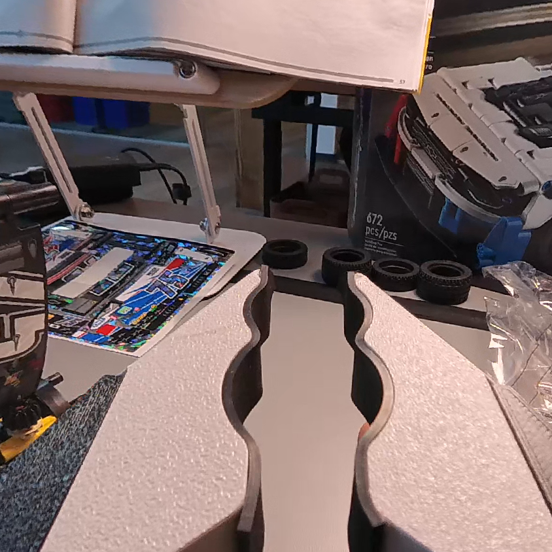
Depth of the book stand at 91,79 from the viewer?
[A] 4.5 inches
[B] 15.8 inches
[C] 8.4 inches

B

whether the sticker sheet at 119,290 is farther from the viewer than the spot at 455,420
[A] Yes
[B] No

A

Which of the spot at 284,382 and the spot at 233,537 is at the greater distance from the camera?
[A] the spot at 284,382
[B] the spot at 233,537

A

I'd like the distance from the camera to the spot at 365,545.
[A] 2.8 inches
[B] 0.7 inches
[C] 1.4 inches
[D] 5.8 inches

A

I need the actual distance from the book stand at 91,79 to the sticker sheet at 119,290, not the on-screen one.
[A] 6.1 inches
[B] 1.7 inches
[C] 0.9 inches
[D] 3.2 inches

A

